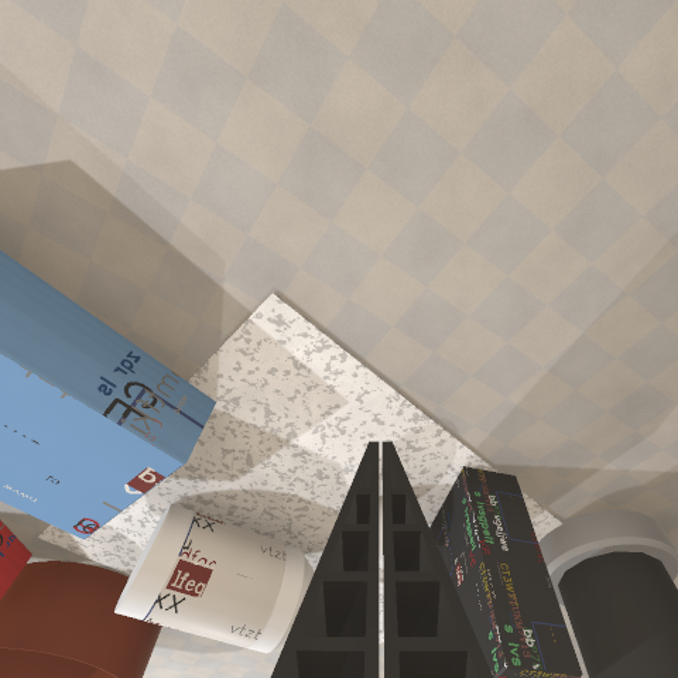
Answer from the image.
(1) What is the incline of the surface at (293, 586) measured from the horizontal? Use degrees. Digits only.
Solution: 77
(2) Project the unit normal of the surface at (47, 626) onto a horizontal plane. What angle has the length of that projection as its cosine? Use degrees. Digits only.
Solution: 0
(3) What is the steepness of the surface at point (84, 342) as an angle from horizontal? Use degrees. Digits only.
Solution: 90
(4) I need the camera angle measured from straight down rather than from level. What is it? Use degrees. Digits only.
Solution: 33
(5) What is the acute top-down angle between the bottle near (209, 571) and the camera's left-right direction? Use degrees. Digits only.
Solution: 31
